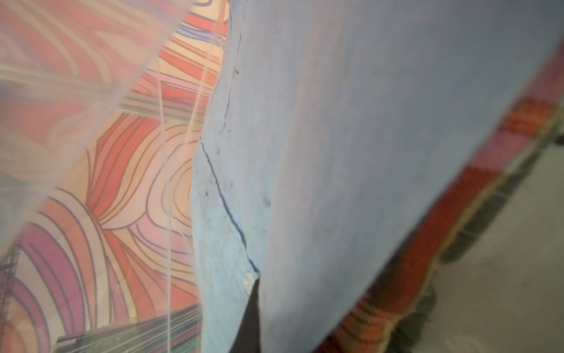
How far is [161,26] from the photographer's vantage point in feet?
1.035

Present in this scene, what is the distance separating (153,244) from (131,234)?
0.047m

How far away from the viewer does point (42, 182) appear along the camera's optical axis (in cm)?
36.5

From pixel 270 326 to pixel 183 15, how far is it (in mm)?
385

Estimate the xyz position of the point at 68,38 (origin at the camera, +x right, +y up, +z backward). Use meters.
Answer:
(-0.341, 0.215, -0.329)

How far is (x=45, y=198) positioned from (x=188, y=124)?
30.0cm

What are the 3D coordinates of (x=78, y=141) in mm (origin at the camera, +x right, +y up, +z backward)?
(-398, 66, -403)

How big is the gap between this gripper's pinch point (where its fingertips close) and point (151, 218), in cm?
43.5

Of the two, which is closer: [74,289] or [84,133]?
[74,289]

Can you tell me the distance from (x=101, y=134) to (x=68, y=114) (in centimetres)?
6.4

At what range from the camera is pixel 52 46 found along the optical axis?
0.341 metres

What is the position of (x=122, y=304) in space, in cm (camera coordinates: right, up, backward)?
(-29.3, -23.1, -38.2)

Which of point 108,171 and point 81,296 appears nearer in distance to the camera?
point 81,296

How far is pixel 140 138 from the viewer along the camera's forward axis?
0.460 meters

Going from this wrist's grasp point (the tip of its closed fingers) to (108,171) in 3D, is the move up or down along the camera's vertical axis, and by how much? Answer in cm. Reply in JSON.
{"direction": "up", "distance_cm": 6.2}

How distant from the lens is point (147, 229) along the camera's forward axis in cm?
42.8

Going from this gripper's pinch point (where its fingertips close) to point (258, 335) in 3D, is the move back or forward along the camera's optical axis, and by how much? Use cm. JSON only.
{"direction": "back", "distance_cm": 3.4}

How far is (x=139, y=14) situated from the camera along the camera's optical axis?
29.9cm

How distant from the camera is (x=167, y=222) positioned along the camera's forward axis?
1.470 ft

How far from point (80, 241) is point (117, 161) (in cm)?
15.9

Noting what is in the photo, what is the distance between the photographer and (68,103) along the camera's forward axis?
16.07 inches

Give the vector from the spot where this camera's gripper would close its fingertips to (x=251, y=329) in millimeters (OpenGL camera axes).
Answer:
(-8, 5, 31)

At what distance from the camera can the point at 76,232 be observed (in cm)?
37.3

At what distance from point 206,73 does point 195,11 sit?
11.6 centimetres
